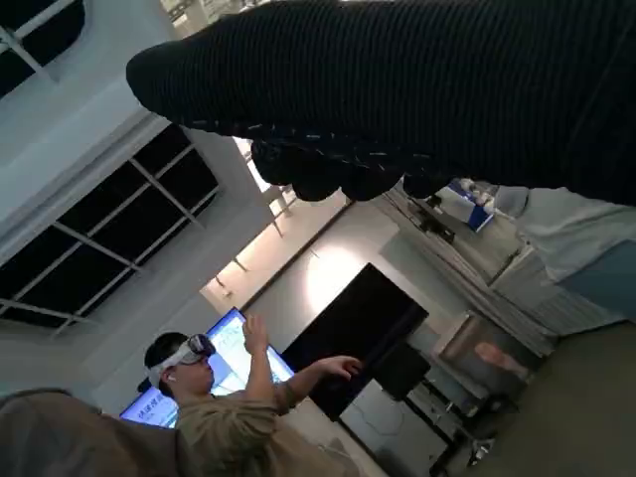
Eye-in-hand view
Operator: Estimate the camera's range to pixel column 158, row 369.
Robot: ~107.3 cm
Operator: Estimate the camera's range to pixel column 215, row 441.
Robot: ~84.1 cm
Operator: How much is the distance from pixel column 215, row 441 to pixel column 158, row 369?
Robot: ~32.3 cm
